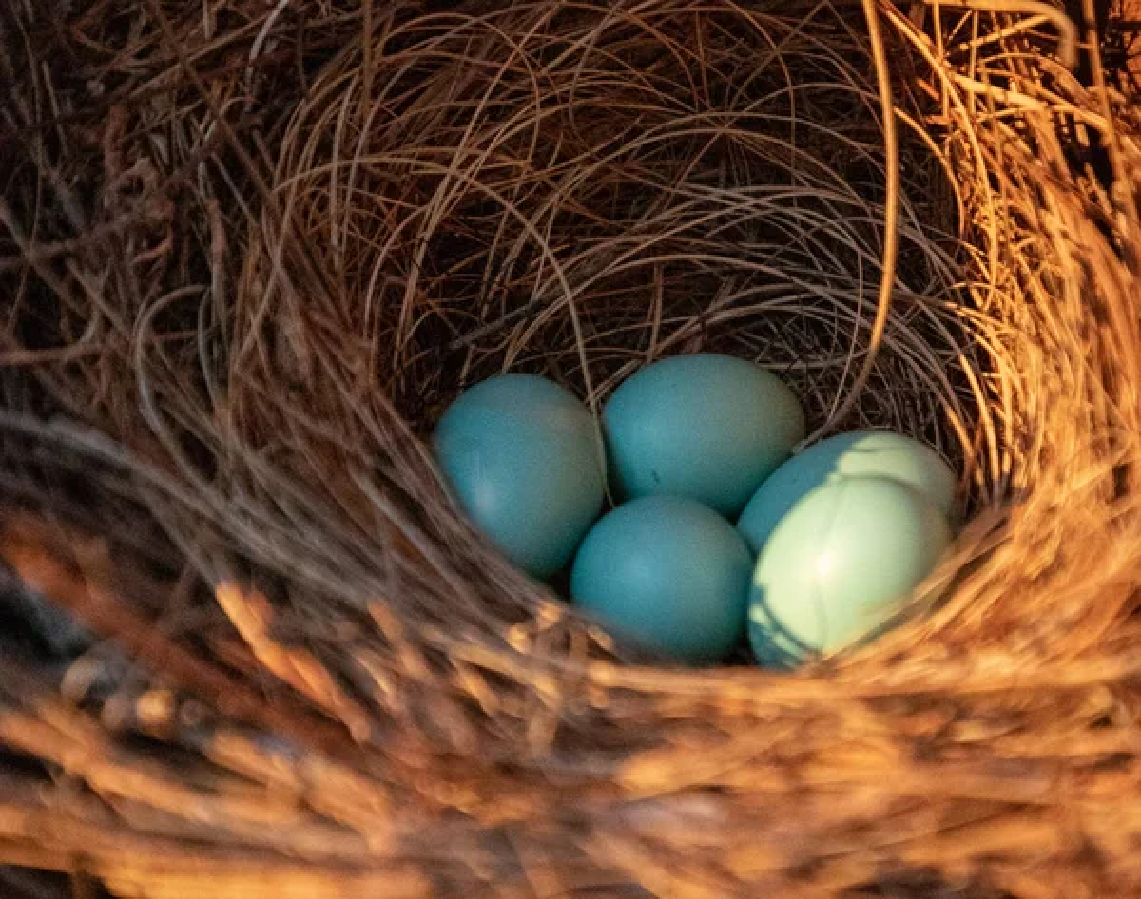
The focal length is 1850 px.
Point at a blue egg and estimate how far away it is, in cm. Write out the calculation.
Location: (847, 464)
Opposite edges: (742, 512), (938, 455)
Span in pixels = √((938 − 742)² + (512 − 455)²) = 204 px
Actual span ≈ 2.0 cm
Distance from the camera = focal length × actual span / span in pixels = 1850 × 2.0 / 204 = 18.1 cm
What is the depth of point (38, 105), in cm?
17.1
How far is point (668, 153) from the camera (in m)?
0.209
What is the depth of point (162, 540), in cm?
15.8
